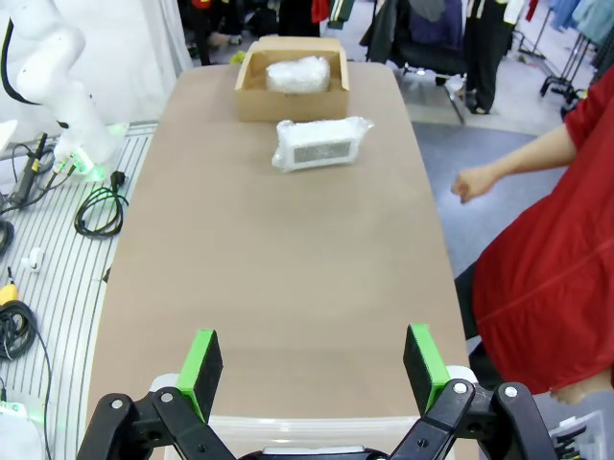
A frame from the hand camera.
Range to the surface at x=137, y=263? No need to be exact.
Answer: 0.57 meters.
How far does the camera sit from the surface at x=371, y=412? No need to be exact.
Answer: 0.44 meters.
Work out whether the surface at x=291, y=421 or the surface at x=55, y=433 is the more distant one.
Answer: The surface at x=55, y=433.
What's the camera's distance to the surface at x=378, y=222? No need to be exact.
Answer: 0.62 meters.
Which is nearest the camera out of the surface at x=255, y=19 and the surface at x=315, y=108?
Answer: The surface at x=315, y=108.
